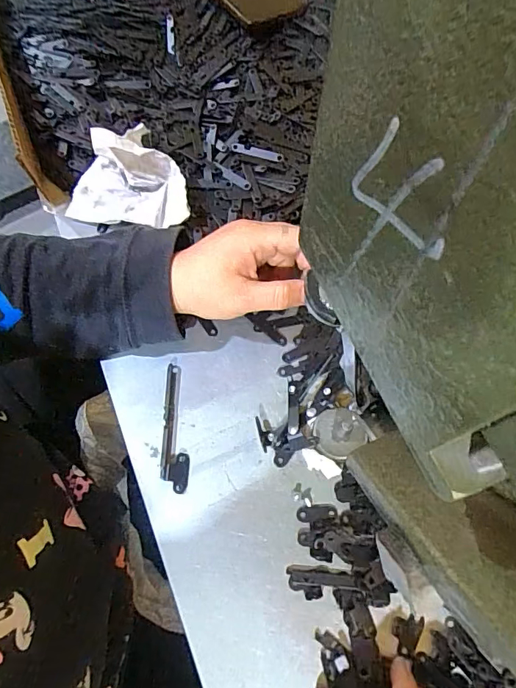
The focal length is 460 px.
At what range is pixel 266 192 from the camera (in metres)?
0.430

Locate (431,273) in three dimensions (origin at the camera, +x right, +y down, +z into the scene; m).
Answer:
(0.034, -0.014, 0.092)

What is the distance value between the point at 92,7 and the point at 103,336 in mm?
405

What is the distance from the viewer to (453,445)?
0.123m

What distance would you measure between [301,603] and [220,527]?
0.075m

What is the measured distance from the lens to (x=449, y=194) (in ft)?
0.256

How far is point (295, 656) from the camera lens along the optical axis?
309mm

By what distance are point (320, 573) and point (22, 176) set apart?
1412 mm

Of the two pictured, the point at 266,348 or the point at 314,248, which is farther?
the point at 266,348

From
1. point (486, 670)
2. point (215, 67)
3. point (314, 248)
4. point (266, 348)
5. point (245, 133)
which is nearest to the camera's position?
point (314, 248)

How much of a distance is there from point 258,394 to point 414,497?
21.9 centimetres

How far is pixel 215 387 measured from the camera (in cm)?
37.8

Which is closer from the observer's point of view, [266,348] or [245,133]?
[266,348]

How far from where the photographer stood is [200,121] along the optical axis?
466 millimetres

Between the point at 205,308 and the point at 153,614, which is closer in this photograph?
the point at 205,308

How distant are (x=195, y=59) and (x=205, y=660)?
0.554 m

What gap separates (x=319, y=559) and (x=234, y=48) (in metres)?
0.501

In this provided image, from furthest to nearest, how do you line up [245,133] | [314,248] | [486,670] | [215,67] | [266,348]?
[215,67], [245,133], [266,348], [486,670], [314,248]

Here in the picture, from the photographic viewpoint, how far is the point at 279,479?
1.150ft

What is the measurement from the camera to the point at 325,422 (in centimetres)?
35.7

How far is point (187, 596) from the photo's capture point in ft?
1.052

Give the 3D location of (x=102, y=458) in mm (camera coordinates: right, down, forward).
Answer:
(-179, 132, 536)

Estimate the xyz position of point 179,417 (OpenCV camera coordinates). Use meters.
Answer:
(-0.062, 0.058, 0.367)
